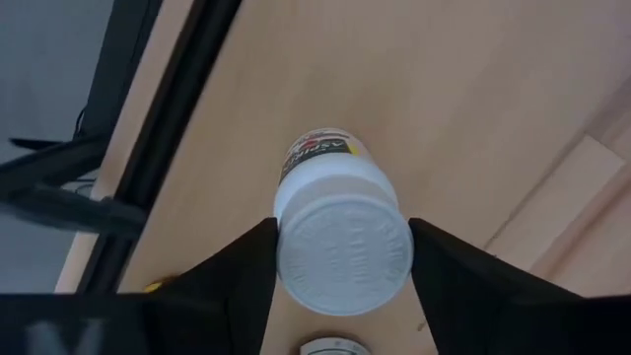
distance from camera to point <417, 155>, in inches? 7.2
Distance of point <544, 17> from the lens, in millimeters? 161
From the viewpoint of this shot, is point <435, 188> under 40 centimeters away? yes
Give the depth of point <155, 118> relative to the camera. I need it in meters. 0.195
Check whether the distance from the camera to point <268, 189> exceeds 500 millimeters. no
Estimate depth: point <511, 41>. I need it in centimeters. 16.4
